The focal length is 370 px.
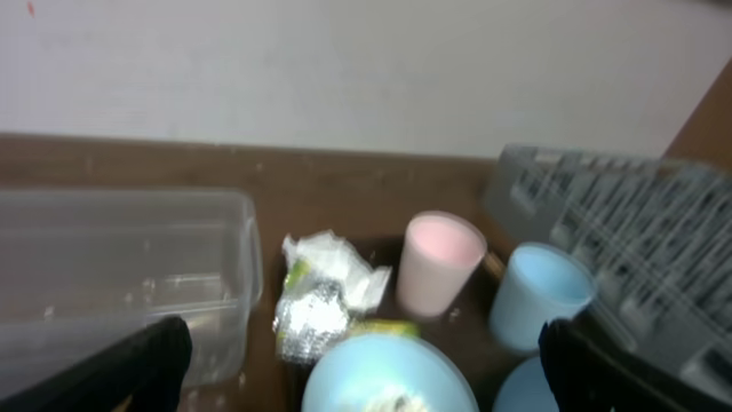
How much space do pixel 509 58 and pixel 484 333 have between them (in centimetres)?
49.7

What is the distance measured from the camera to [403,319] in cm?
37.3

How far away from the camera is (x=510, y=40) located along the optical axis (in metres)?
0.64

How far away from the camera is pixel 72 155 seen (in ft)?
1.61

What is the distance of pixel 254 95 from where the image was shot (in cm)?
57.0

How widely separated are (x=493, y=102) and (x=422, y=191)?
247mm

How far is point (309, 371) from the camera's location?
0.31m

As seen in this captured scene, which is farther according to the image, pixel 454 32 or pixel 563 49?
pixel 563 49

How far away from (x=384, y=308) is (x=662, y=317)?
25.7 centimetres

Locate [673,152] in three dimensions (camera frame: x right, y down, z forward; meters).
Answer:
(0.764, -0.136, 0.922)

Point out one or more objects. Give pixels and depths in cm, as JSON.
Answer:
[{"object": "bowl", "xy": [378, 372], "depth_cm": 29.5}]

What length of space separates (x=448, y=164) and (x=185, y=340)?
2.177 ft

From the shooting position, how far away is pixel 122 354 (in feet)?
0.23

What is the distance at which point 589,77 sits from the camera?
73.0 centimetres

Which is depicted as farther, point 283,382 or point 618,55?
point 618,55

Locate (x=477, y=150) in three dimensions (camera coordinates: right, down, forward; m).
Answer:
(0.222, -0.115, 0.758)

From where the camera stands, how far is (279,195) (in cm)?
51.3

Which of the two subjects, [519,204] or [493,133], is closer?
[519,204]
